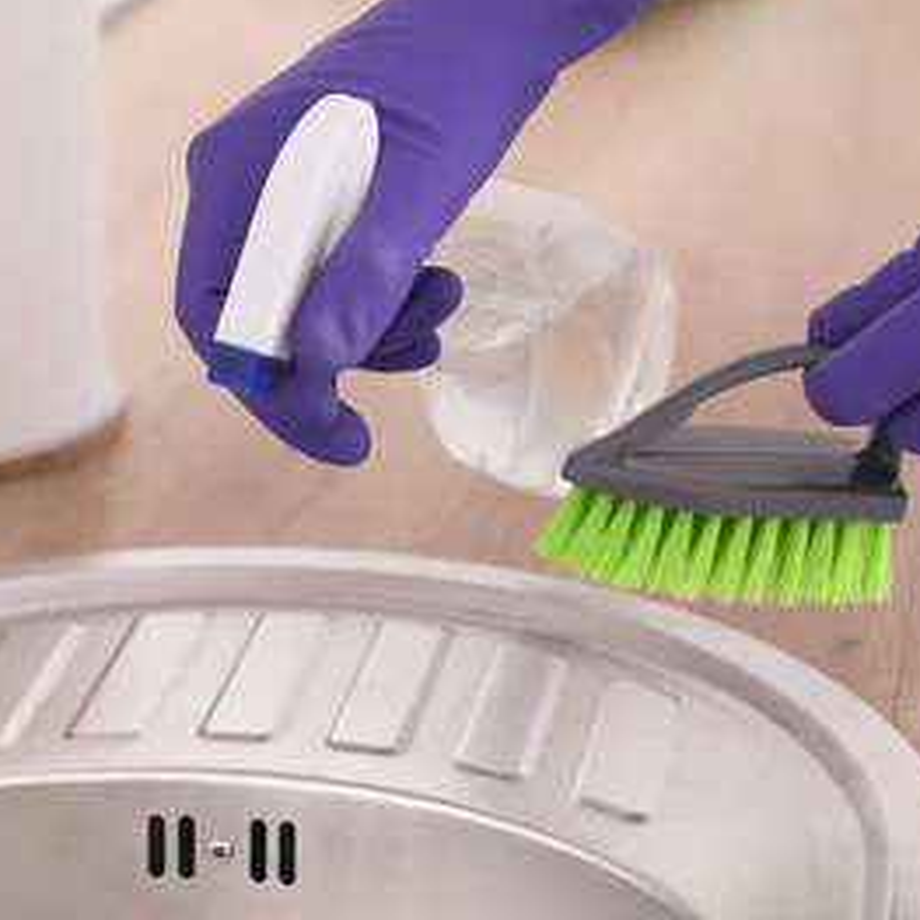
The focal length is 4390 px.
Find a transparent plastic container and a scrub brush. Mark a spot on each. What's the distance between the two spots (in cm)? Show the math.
Transparent plastic container: at (543, 334), depth ≈ 160.4 cm
Scrub brush: at (732, 505), depth ≈ 149.9 cm
Offset across the image ≈ 8.7 cm
Depth offset = 160.4 - 149.9 = 10.5 cm
Total distance = sqrt(offset across the image^2 + depth offset^2) = sqrt(8.7^2 + 10.5^2) = 13.6 cm
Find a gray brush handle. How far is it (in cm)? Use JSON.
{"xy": [743, 376], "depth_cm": 148.1}
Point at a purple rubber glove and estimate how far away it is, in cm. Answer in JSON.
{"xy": [477, 47], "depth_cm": 156.2}
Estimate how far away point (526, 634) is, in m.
1.615
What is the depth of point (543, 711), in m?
1.570
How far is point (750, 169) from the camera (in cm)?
215.1
